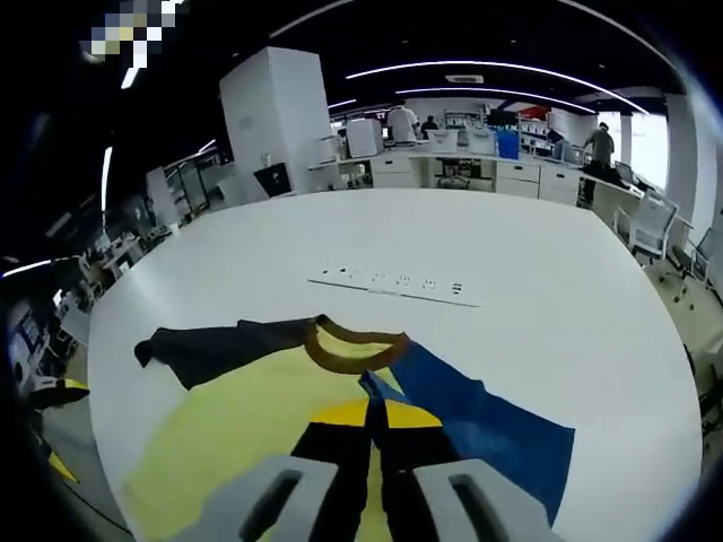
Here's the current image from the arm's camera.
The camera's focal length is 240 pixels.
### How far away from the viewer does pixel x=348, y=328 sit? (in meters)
0.314 m

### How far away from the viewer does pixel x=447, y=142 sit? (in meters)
1.714 m

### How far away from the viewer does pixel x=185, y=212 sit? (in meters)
4.448 m

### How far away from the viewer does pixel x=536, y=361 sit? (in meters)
0.219 m

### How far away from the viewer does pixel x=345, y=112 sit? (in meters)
5.036 m

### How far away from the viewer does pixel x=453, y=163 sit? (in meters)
3.682 m

